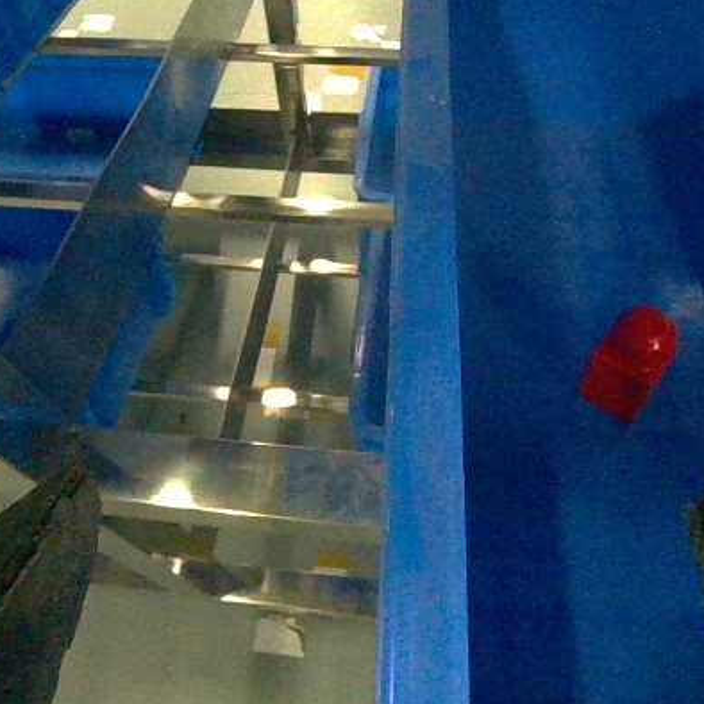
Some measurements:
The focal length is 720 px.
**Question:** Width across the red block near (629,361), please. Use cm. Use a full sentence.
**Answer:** The red block near (629,361) is roughly 3.1 centimeters across.

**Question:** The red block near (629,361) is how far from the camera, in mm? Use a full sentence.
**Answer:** The estimated depth of the red block near (629,361) from the camera is 331 millimeters.

